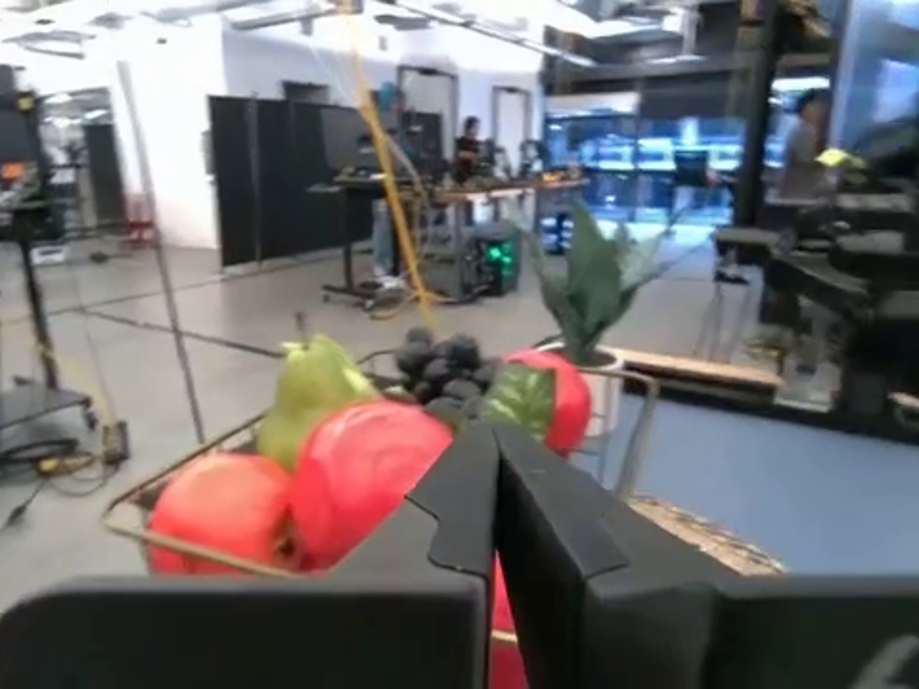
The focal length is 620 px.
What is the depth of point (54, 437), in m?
2.533
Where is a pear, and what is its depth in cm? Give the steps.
Location: (322, 381)
Edges: (261, 421), (345, 350)
Size in pixels = sqrt((345 - 261)^2 + (421 - 350)^2) = 110 px
True size ≈ 6.2 cm
Distance = focal length * true size / size in pixels = 620 * 6.2 / 110 = 34.9 cm
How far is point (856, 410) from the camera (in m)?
0.637
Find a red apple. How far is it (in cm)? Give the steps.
Location: (378, 443)
Edges: (295, 528), (416, 407)
Size in pixels = sqrt((416 - 295)^2 + (528 - 407)^2) = 171 px
True size ≈ 7.4 cm
Distance = focal length * true size / size in pixels = 620 * 7.4 / 171 = 26.8 cm
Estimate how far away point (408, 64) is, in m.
5.343
